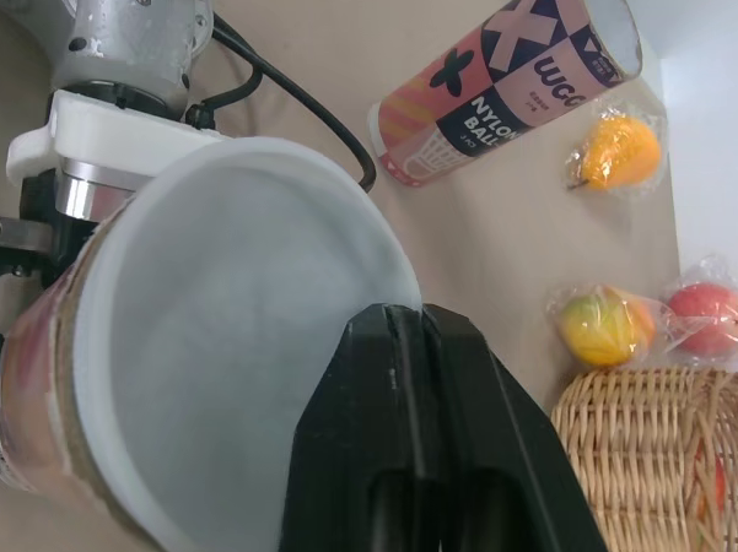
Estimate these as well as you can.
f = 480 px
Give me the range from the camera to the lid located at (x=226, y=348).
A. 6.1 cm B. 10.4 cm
B.
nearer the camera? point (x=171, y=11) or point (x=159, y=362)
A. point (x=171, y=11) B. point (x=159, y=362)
B.
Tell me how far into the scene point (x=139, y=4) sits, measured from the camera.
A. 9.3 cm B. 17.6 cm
B.
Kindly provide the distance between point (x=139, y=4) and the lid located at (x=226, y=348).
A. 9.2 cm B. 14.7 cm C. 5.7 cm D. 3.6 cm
B.
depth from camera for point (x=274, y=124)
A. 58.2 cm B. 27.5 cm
B.
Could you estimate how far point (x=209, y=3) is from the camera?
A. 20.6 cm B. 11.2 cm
A.
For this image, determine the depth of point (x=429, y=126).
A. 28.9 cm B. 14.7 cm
A.
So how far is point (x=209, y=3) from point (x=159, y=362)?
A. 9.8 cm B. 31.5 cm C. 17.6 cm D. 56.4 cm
C.
